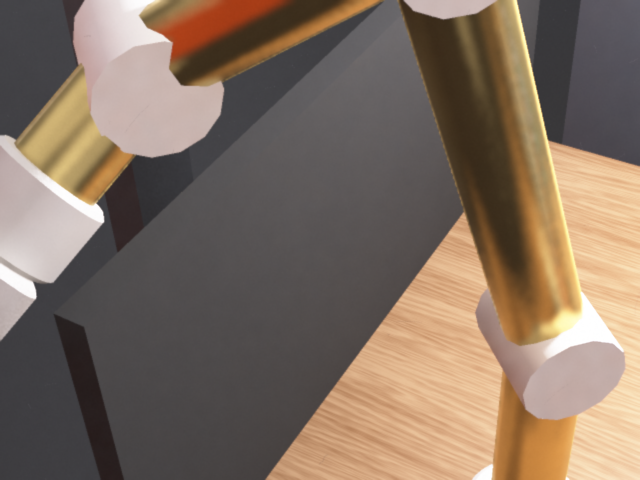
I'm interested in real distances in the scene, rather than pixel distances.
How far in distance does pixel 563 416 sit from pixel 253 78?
2.315 m

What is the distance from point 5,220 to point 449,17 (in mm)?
222

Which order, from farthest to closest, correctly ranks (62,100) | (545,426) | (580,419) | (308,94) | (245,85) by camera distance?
(245,85), (580,419), (308,94), (545,426), (62,100)

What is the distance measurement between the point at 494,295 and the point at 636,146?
798mm

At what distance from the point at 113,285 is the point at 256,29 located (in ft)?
0.547

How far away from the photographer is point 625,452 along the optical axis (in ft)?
2.650

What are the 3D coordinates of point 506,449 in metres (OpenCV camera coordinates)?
(0.117, 0.131, 0.675)

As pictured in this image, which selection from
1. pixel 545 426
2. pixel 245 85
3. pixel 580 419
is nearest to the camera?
pixel 545 426

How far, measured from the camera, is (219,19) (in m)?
0.471

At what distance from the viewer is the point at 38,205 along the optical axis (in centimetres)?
49.7

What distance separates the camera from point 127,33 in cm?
49.2

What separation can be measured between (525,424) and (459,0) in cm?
31.1

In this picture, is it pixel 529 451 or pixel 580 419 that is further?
pixel 580 419

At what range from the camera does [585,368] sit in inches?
23.61

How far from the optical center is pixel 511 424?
65.7cm

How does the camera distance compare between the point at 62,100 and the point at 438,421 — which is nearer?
the point at 62,100

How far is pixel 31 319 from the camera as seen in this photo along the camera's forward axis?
220.2 cm

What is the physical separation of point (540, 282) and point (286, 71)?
237.2cm

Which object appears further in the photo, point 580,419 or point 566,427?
point 580,419

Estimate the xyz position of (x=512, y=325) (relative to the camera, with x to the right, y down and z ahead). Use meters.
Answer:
(0.105, 0.047, 0.591)

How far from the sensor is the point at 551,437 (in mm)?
651

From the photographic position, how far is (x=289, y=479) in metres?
0.802

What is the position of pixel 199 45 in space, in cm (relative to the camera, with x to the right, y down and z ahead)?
(-5.4, -8.7, 48.2)
